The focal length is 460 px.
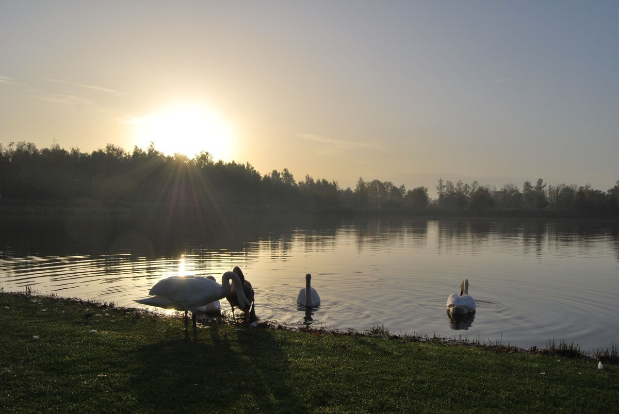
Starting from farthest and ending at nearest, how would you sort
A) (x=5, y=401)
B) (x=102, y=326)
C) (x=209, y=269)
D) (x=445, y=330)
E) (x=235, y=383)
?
(x=209, y=269) → (x=445, y=330) → (x=102, y=326) → (x=235, y=383) → (x=5, y=401)

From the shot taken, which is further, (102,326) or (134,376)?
(102,326)

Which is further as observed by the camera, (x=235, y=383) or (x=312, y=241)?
(x=312, y=241)

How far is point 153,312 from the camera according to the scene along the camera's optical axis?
604 inches

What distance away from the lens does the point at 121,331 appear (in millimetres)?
11281

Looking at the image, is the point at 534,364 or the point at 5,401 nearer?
the point at 5,401

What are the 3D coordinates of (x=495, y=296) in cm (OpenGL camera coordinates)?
(837, -400, -2080)

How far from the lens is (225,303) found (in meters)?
17.4

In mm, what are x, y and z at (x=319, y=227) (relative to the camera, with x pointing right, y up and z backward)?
(1697, -3394, -78188)

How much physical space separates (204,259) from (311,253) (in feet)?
28.8

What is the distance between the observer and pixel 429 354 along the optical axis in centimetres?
982

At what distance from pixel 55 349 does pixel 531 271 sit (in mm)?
26933

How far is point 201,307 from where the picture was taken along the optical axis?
15328 millimetres

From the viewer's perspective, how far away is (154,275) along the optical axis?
77.2ft

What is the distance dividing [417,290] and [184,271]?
12364mm

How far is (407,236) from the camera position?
58.1 m

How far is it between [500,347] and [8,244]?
120 feet

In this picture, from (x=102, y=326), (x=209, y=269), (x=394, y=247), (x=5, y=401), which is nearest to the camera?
(x=5, y=401)

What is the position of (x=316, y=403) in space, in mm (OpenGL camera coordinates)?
(114, -3005, -7086)

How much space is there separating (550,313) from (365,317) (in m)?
7.23

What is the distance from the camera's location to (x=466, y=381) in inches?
319

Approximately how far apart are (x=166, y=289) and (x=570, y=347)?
998cm

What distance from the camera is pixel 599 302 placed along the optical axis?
777 inches
